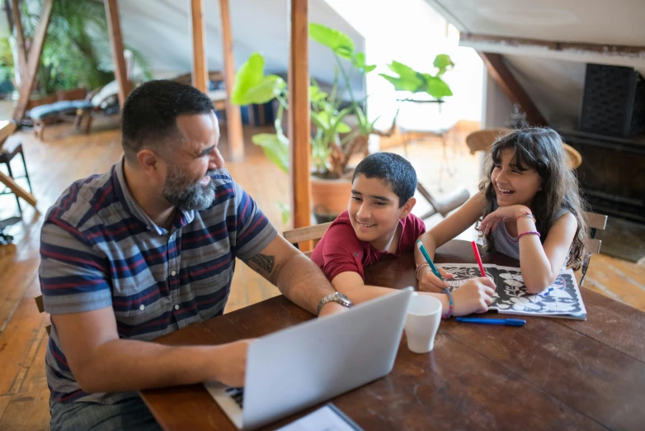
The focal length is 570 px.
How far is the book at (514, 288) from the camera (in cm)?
143.7
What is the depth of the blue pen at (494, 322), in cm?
129.8
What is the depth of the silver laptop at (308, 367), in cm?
94.7
